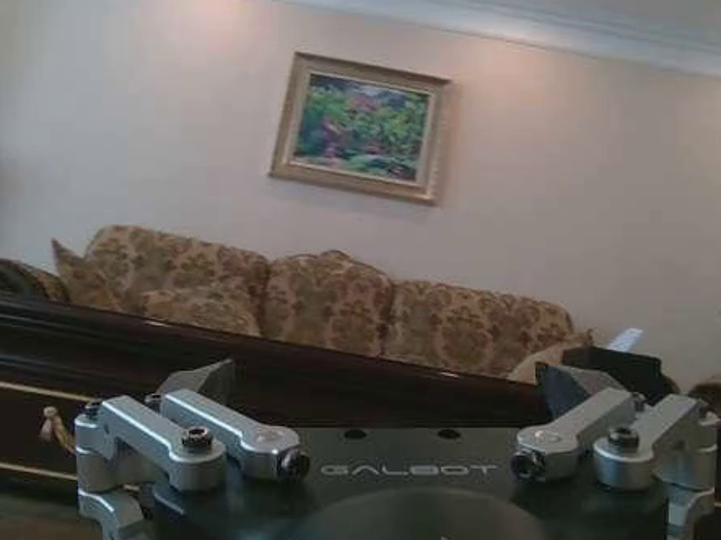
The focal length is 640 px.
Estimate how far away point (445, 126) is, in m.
3.223
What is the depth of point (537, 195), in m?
3.170
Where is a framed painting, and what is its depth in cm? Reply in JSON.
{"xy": [360, 126], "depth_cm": 320.3}
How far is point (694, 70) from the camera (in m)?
3.389
